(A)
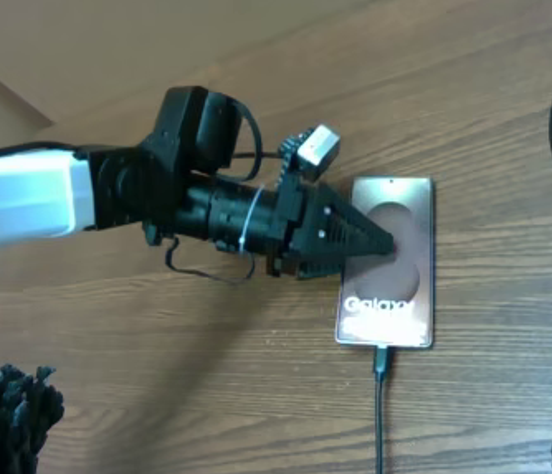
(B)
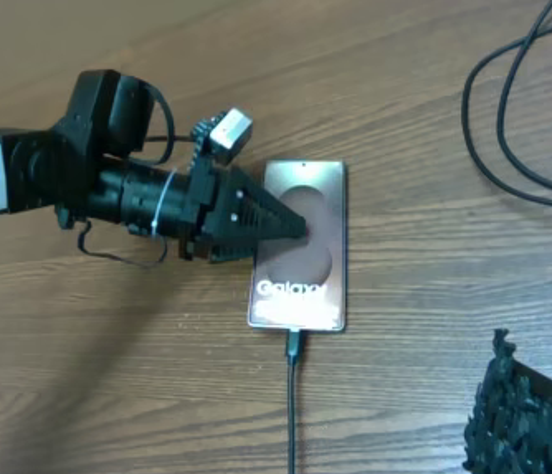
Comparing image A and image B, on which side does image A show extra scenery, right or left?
left

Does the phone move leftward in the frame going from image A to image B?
yes

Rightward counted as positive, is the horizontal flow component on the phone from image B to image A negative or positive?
positive

